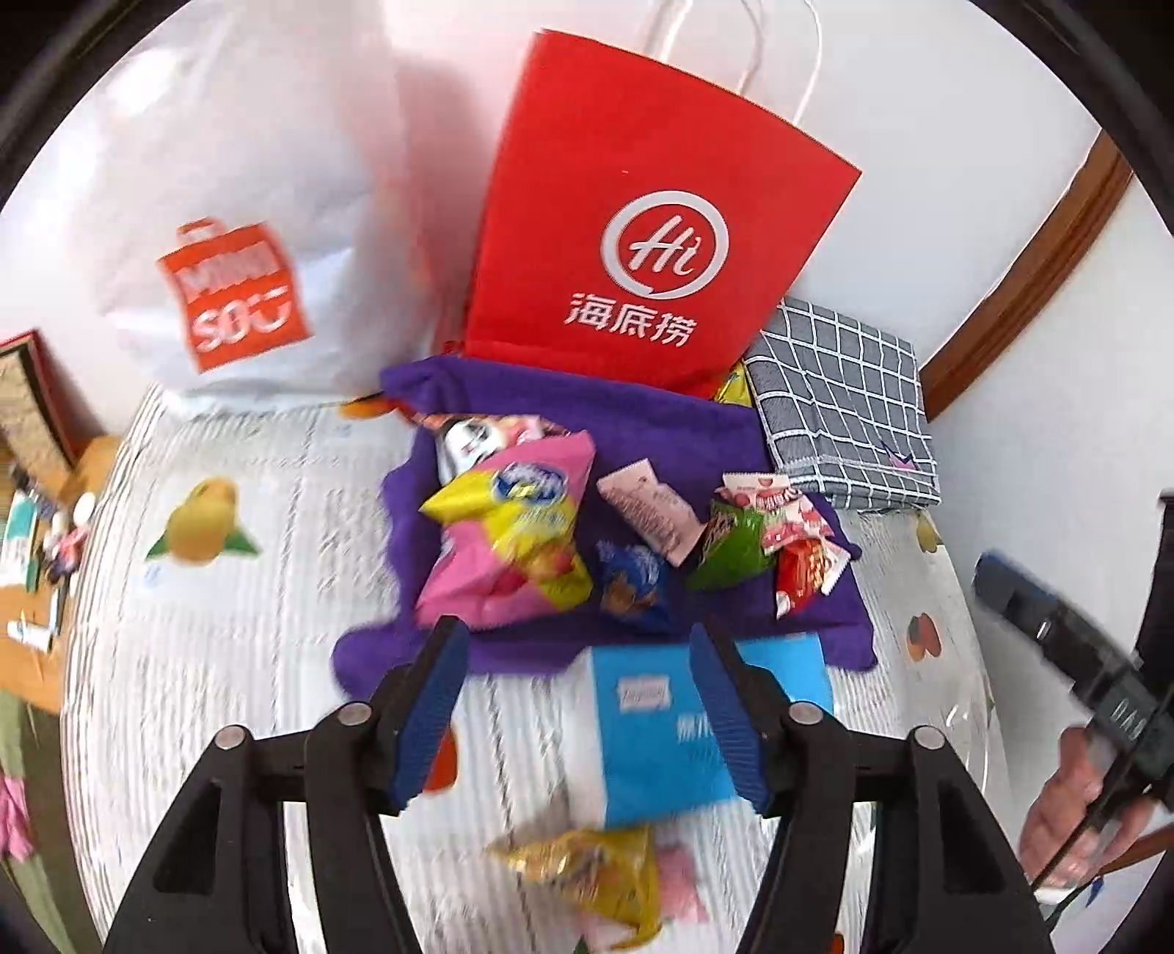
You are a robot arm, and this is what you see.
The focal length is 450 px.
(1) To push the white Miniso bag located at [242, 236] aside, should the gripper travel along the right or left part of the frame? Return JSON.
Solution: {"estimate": "left"}
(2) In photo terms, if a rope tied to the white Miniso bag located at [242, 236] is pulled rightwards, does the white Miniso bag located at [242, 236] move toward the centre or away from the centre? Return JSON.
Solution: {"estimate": "toward the centre"}
